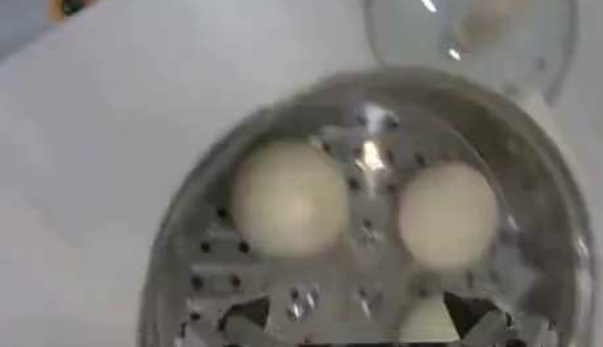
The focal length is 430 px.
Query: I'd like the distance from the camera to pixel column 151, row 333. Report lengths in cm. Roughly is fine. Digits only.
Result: 23
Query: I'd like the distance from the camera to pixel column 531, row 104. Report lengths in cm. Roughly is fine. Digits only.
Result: 29
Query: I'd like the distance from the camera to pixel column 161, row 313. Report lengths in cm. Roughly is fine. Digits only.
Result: 25
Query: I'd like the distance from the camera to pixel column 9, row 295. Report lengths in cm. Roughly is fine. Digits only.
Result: 39
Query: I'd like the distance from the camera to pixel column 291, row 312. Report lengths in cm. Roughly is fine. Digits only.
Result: 29
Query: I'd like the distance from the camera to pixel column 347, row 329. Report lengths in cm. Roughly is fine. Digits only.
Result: 30
